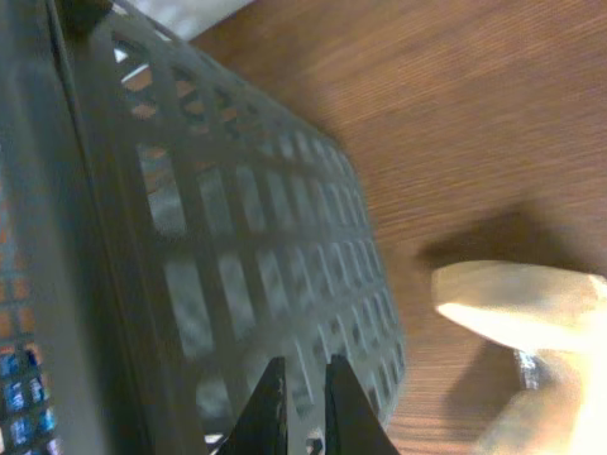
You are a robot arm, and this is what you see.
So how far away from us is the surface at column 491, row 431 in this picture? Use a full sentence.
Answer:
From the viewpoint of this photo, the surface at column 491, row 431 is 26.9 centimetres away.
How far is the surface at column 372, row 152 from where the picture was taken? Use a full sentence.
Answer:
The surface at column 372, row 152 appears at a camera distance of 33.8 centimetres.
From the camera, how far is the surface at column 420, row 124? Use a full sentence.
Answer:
The surface at column 420, row 124 is at a depth of 31.7 centimetres.
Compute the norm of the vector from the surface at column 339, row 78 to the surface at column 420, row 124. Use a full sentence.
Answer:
A string stretched from the surface at column 339, row 78 to the surface at column 420, row 124 would measure 8.4 centimetres.
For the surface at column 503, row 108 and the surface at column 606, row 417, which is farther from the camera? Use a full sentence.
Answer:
From the camera's viewpoint, the farther of the surface at column 503, row 108 and the surface at column 606, row 417 is the surface at column 503, row 108.
